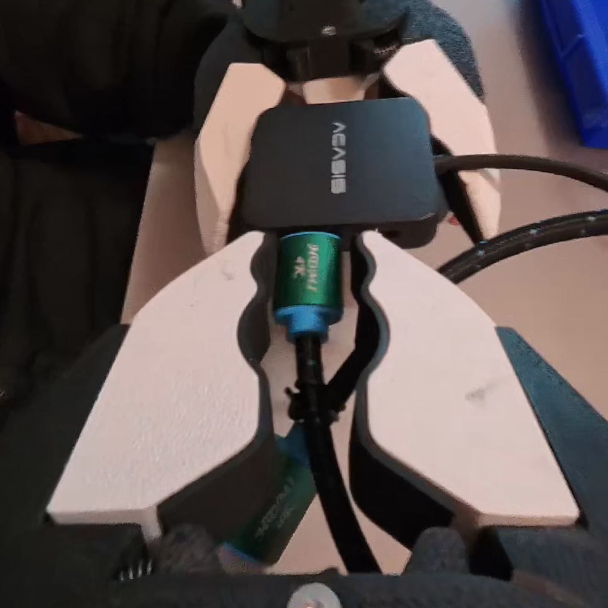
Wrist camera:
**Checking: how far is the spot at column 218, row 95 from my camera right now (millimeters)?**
191 mm.

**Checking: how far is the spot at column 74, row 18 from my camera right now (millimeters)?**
281 mm.

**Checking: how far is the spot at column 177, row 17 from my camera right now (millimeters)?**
266 mm.

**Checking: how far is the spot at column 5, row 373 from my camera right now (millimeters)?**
291 mm.

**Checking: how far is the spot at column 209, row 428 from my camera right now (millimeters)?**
76 mm.

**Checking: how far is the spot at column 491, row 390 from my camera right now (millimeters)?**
81 mm.

